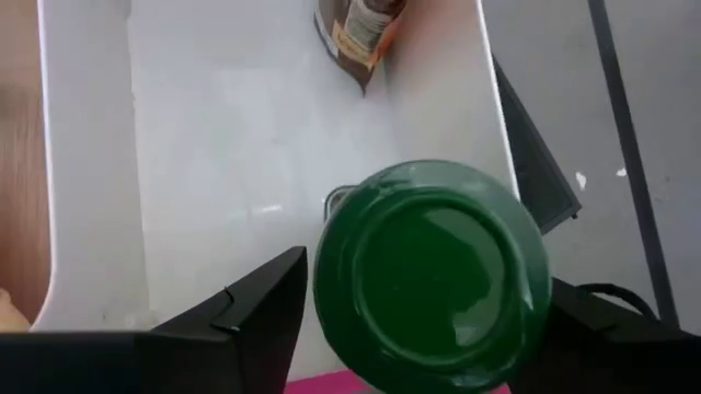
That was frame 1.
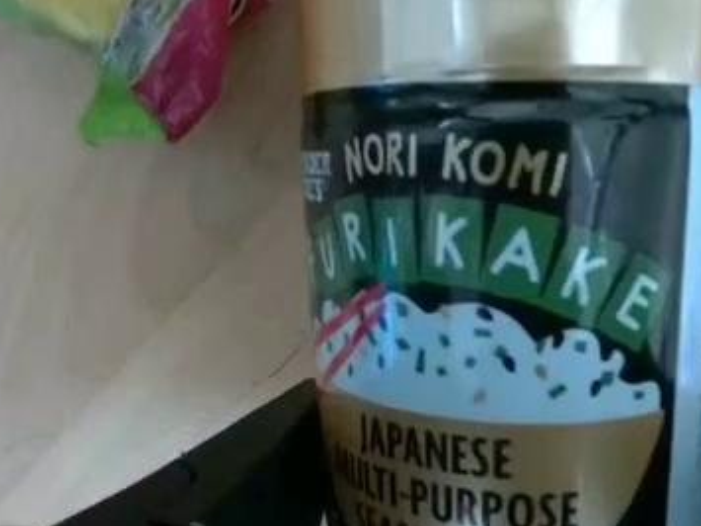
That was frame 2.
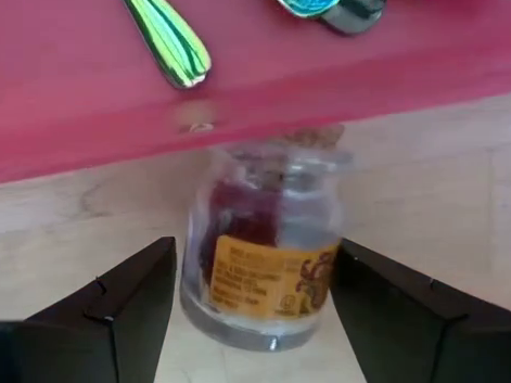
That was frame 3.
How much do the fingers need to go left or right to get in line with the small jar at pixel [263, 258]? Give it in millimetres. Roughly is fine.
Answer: 1 millimetre right.
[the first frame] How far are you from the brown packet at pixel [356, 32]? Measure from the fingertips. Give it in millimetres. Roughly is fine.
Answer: 90 millimetres.
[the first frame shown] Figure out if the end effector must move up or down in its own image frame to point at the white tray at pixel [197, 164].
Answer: Up.
